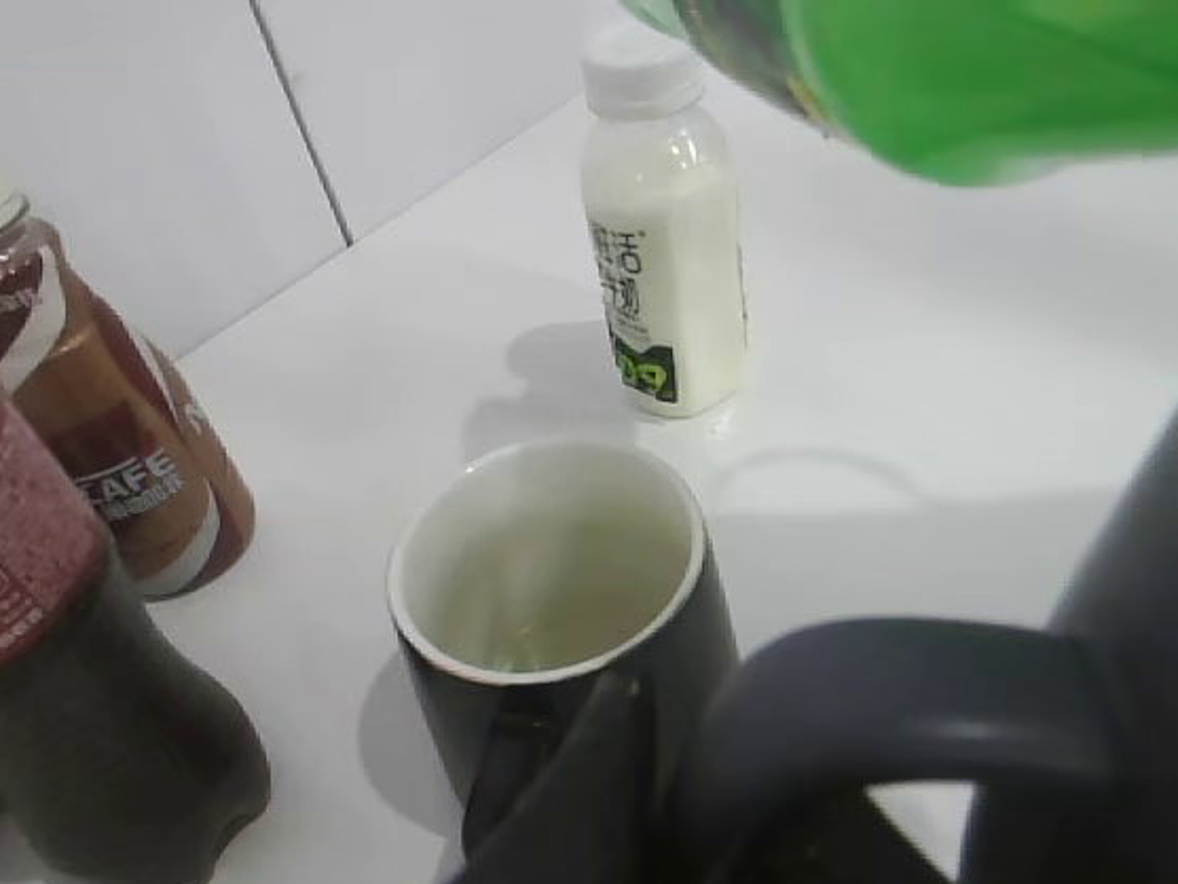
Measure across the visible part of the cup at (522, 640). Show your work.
Real size ≈ 7.4 cm
Edge pixels: (416, 674), (717, 580)
Apparent size = √((717 − 416)² + (674 − 580)²) = 315 px
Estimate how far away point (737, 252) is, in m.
0.37
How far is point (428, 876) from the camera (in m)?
0.29
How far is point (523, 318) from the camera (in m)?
0.46
